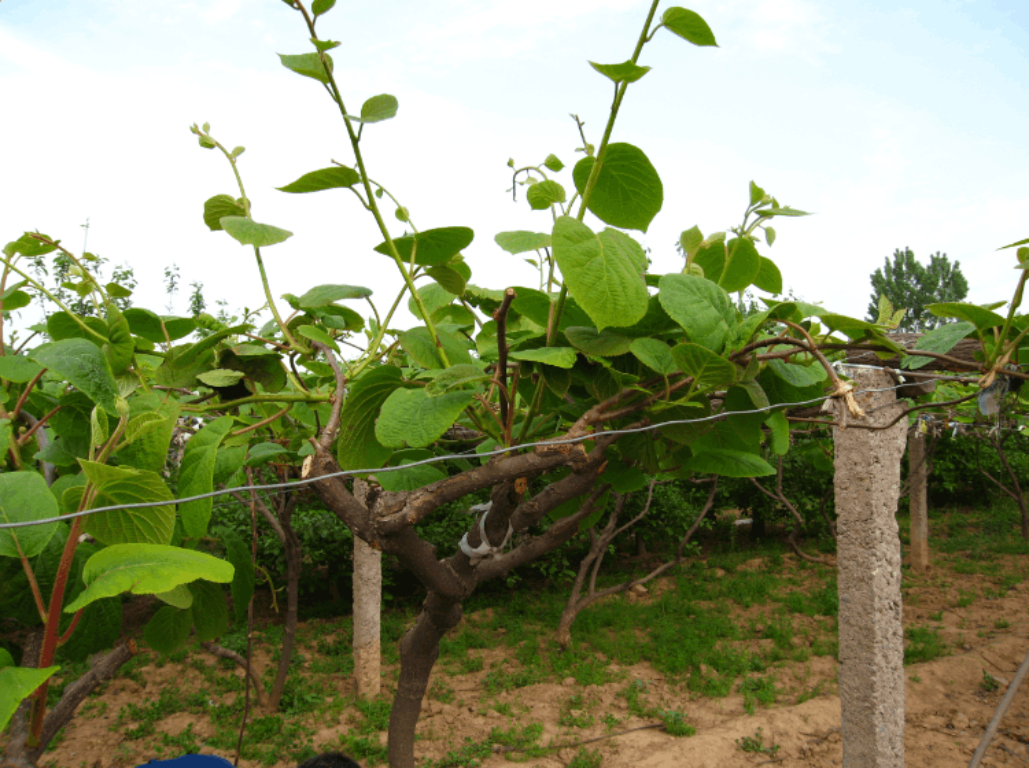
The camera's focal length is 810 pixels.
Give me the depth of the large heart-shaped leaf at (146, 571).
About 762 mm.

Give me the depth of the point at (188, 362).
About 892 mm.

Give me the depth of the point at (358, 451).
About 872 mm.

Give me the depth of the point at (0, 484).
About 844 mm.

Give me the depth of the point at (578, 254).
About 792 mm.

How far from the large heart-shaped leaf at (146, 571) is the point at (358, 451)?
About 235 mm.

